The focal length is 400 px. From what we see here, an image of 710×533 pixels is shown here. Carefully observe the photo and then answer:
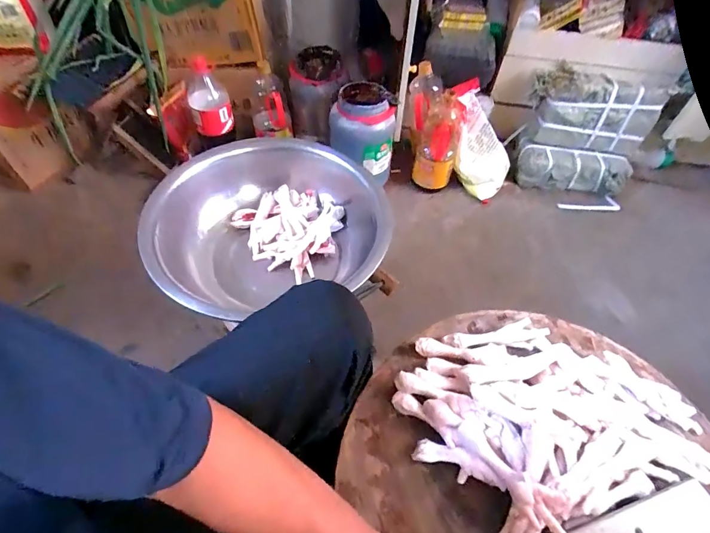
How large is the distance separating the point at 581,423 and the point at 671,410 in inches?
4.84

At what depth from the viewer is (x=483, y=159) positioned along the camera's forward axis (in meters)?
1.125

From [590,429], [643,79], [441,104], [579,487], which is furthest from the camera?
[643,79]

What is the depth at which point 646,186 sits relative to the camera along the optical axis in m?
1.338

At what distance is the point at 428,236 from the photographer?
1.130 m

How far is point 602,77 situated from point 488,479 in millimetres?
1124

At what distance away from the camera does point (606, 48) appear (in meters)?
1.083

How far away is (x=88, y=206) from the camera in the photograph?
1.139 metres

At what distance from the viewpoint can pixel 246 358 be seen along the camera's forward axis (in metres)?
0.400

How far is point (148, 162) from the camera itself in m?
1.119

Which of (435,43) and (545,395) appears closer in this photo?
(545,395)

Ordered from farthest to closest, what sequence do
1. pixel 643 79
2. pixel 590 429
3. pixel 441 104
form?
pixel 643 79 > pixel 441 104 > pixel 590 429

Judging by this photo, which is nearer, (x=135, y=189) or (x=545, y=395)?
(x=545, y=395)

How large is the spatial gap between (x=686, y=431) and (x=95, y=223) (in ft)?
4.506

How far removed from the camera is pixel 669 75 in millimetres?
1081

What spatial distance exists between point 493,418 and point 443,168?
0.771 meters

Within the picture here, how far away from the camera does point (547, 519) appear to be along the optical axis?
39.1 centimetres

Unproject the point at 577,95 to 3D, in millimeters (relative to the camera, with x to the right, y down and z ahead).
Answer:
(591, -456, 1057)

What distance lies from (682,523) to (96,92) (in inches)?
51.16

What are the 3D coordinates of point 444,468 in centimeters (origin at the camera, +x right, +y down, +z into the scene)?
(10.4, 23.2, 45.7)

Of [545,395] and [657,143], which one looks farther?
[657,143]

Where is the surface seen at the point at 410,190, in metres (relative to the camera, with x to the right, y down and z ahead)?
(0.162, -0.224, 1.166)

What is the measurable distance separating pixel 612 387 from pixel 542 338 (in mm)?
95
